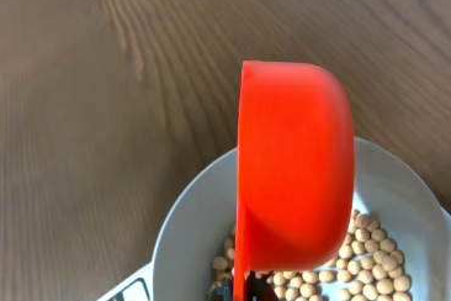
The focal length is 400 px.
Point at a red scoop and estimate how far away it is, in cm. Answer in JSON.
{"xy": [296, 137], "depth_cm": 9.6}
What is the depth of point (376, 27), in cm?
32.0
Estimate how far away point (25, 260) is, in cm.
32.1
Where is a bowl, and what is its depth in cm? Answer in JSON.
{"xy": [394, 195], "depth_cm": 17.1}
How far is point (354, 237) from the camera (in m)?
0.193
